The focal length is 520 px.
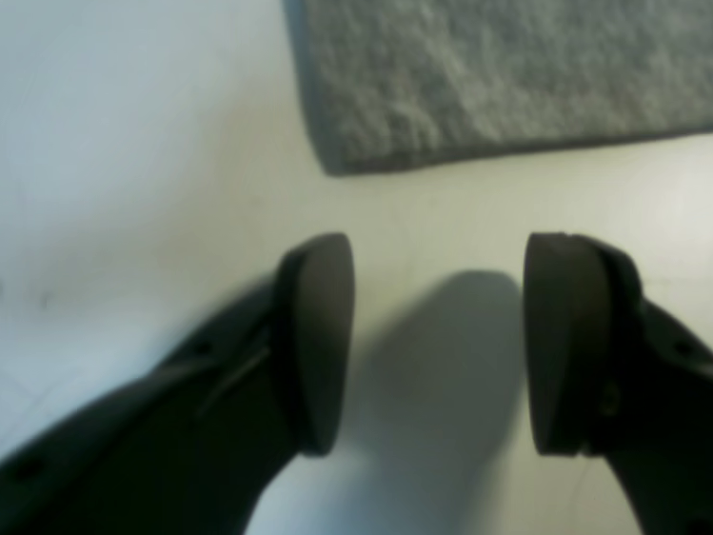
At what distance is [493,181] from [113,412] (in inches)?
3.38

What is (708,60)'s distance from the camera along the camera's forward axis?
0.113m

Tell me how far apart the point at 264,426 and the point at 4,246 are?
0.079 m

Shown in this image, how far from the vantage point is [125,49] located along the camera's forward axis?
0.130m

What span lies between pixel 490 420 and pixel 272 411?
0.049 meters

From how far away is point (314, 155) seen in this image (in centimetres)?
12.1

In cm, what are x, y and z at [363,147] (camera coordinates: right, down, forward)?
(0.2, -2.6, 11.7)

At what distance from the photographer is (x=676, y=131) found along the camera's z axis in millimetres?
112

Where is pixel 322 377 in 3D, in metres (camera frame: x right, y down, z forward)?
(-0.005, 0.019, 0.091)

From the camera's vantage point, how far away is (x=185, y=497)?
7.1cm

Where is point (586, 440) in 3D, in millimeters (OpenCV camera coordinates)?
(39, 29, 80)

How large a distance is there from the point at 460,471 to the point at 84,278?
9.1 cm

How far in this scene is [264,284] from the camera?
118mm

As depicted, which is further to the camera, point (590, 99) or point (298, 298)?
point (590, 99)

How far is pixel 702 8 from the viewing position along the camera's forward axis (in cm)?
11.6

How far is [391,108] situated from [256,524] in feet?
0.308

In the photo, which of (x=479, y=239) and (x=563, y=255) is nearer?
(x=563, y=255)

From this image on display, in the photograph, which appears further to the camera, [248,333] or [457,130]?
[457,130]

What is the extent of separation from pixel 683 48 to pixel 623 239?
4.9cm

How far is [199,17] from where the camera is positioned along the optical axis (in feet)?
0.423

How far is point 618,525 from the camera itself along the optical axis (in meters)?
0.101
